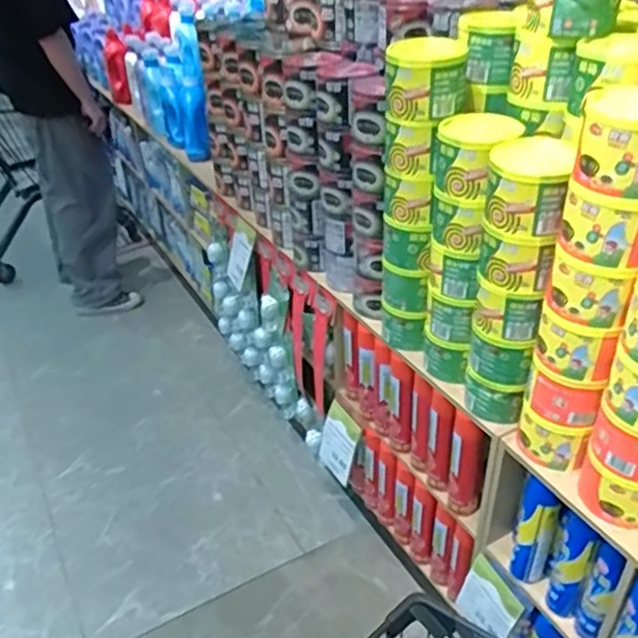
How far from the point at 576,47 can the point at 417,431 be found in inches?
34.51

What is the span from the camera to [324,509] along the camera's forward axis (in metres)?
2.13

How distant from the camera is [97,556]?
198.1cm

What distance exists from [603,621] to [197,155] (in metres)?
2.35

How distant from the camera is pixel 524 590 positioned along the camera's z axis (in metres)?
1.33

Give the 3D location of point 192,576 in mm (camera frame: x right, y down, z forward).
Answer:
(-376, 769, 1907)

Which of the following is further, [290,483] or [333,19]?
[290,483]

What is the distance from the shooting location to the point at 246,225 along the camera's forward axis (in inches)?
87.73

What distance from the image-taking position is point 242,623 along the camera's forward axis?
1.78m

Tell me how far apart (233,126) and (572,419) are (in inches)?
55.36

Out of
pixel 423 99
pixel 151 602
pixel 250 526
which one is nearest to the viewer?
pixel 423 99

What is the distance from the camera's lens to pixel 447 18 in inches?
50.48

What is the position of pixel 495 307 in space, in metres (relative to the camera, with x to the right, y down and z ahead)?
(0.302, -0.019, 1.100)

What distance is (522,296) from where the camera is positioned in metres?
1.06

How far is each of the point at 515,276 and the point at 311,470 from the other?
56.13 inches

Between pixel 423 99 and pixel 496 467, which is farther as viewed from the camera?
pixel 496 467

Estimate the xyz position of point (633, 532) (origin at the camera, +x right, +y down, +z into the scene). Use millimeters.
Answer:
(507, 343, 1011)

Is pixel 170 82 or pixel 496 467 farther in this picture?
pixel 170 82

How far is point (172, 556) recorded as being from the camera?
197.1 centimetres

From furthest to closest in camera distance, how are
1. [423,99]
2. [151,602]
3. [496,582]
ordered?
1. [151,602]
2. [496,582]
3. [423,99]

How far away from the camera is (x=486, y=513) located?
1365 millimetres

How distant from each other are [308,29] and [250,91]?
8.82 inches

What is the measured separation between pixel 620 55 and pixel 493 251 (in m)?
0.33
